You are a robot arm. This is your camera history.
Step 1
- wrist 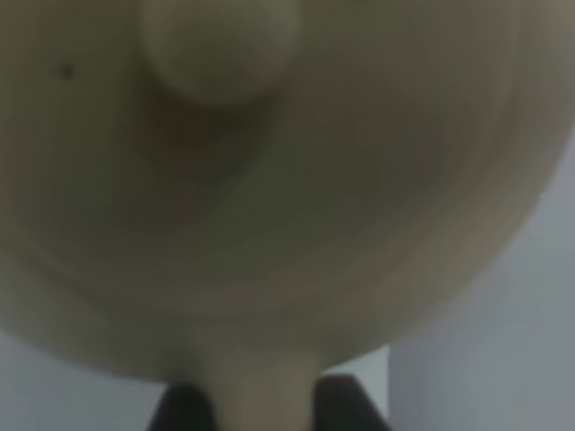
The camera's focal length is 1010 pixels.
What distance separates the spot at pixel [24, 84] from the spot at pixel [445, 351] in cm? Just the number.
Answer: 24.3
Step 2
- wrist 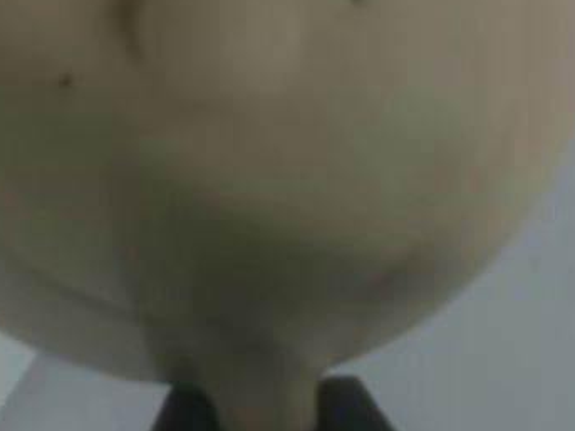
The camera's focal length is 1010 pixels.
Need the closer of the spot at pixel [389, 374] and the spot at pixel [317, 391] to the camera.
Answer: spot at pixel [317, 391]
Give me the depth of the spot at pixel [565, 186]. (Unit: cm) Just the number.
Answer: 46.2
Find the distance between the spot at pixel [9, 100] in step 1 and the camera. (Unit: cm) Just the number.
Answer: 13.5
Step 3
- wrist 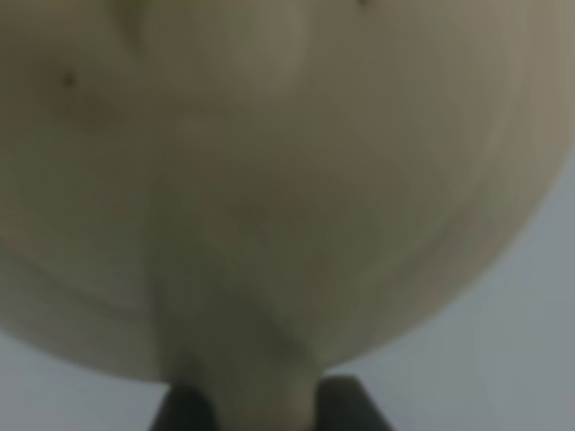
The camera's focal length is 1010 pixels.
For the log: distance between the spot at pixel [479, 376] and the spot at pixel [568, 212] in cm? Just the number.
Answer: 8.9
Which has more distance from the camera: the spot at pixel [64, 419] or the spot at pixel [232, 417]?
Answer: spot at pixel [64, 419]
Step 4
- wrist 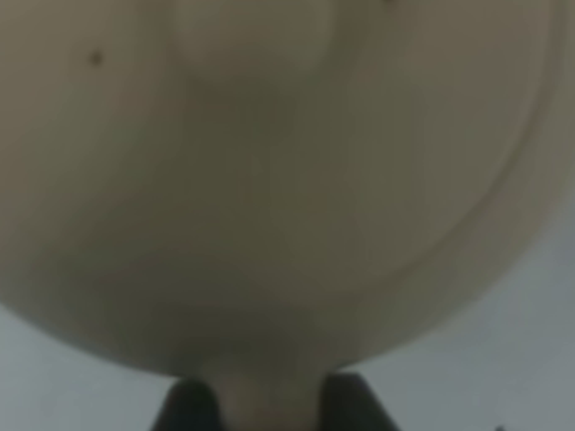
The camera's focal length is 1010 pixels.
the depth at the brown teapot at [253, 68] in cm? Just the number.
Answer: 14.7
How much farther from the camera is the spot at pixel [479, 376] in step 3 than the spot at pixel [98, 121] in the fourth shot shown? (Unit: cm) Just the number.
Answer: 34.7
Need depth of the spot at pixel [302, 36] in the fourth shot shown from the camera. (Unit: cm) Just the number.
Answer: 14.7
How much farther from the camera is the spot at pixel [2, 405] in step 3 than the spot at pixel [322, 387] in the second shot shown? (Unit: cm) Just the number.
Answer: 37.6
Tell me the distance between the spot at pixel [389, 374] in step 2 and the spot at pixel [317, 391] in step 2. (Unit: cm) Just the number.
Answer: 39.2
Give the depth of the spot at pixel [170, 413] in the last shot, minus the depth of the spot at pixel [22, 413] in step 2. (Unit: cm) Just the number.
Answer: -40.8
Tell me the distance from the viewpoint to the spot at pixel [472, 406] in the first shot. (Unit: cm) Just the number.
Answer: 34.8
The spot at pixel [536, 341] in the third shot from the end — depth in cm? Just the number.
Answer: 48.3
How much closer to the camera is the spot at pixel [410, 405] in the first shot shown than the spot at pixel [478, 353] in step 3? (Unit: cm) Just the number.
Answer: 13.4
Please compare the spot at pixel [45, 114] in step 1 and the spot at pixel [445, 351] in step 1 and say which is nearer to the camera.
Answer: spot at pixel [45, 114] in step 1
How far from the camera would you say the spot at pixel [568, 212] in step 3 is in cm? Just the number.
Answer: 47.1
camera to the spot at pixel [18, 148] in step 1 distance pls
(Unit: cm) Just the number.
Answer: 13.7
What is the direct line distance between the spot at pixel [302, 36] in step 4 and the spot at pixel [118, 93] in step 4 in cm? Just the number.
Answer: 2.8
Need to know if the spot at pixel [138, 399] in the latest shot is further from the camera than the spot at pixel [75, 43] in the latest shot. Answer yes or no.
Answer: yes
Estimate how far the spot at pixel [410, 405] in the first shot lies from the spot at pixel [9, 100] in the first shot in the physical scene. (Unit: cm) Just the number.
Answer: 24.9
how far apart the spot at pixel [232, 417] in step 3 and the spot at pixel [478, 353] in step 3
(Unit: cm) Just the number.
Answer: 39.9
